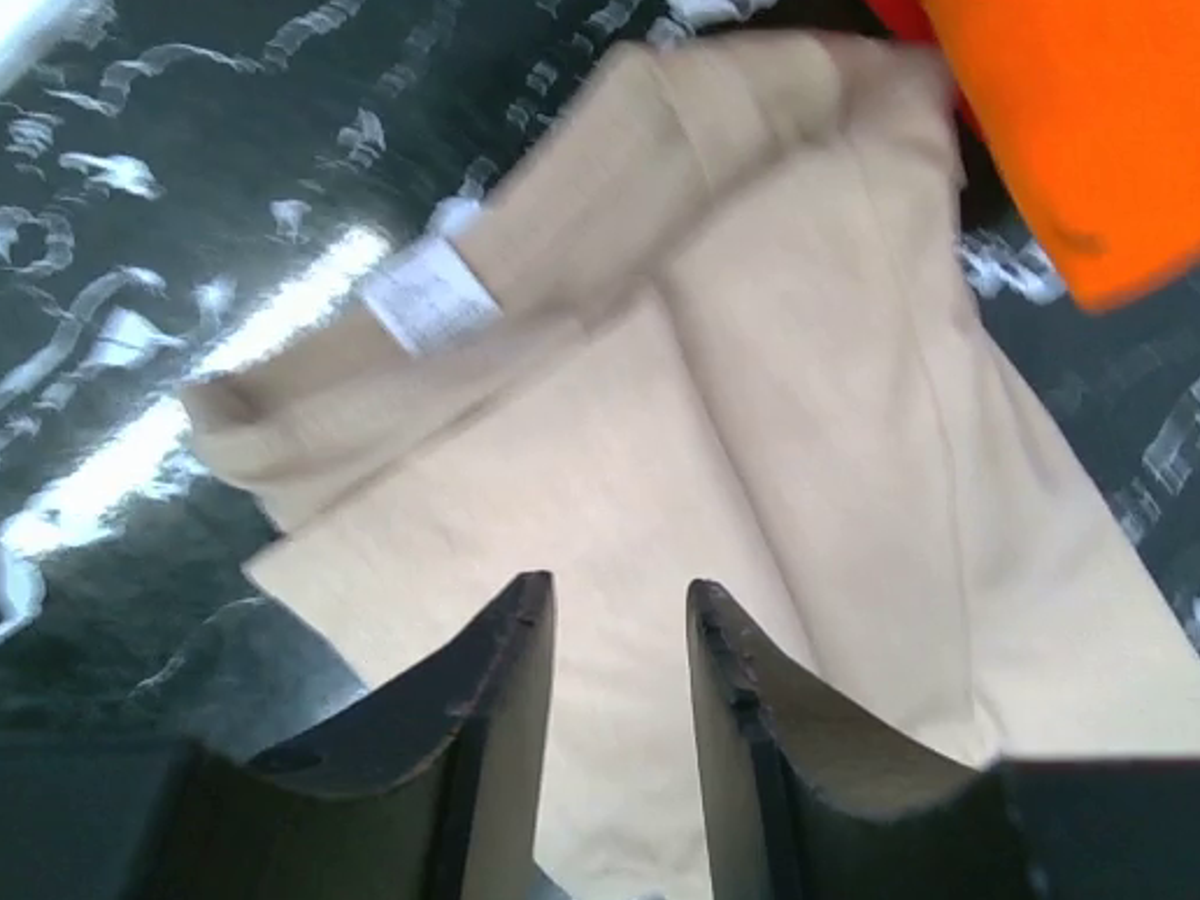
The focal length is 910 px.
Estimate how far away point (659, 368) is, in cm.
28.3
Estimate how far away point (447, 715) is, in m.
0.087
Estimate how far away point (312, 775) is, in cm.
6.9
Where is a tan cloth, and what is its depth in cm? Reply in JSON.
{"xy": [745, 384], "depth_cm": 30.1}
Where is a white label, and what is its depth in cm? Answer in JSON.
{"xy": [429, 296], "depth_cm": 27.4}
